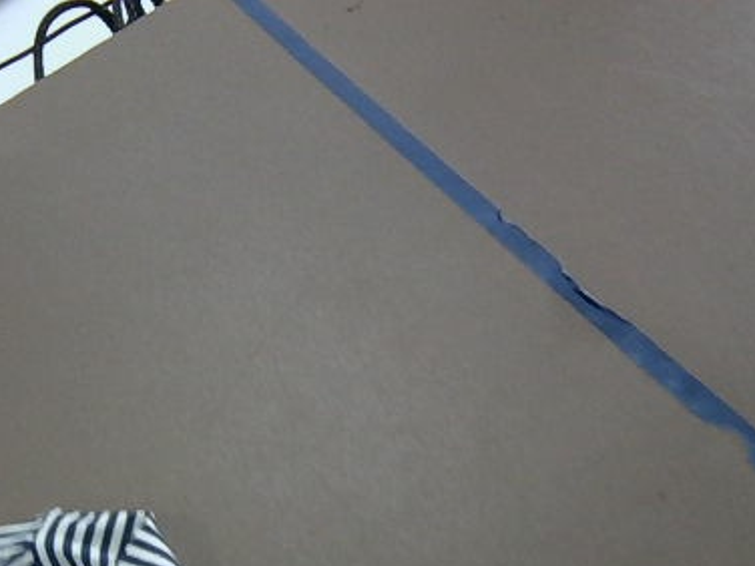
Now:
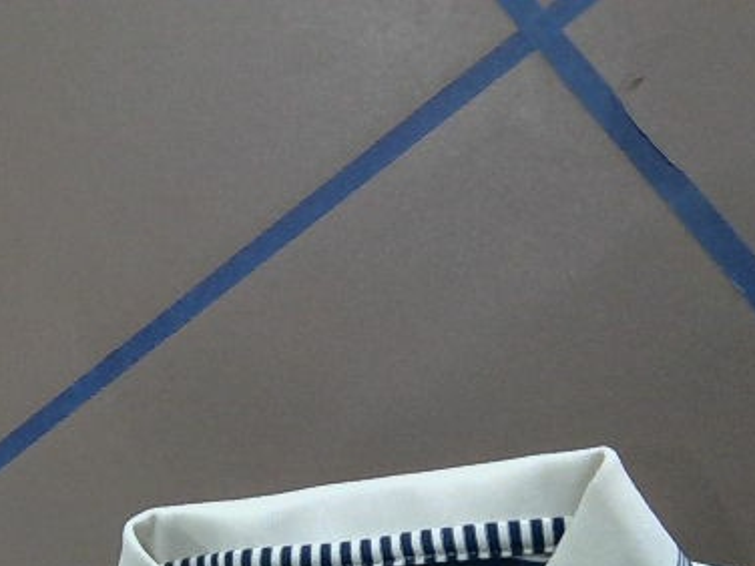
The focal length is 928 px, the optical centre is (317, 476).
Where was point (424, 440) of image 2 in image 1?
out of view
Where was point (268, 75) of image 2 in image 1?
out of view
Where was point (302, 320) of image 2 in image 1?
out of view
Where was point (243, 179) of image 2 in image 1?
out of view
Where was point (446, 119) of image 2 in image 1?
out of view
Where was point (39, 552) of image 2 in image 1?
out of view
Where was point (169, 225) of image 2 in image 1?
out of view
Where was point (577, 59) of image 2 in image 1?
out of view
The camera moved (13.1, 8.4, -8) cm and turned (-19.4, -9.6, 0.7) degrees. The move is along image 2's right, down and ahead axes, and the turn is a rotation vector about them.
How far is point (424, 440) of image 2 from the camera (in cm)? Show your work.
Same point in image 1: out of view, so can't triangulate
Depth ≈ 30.6 cm
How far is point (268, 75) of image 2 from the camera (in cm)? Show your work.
Same point in image 1: out of view, so can't triangulate
Depth ≈ 35.0 cm
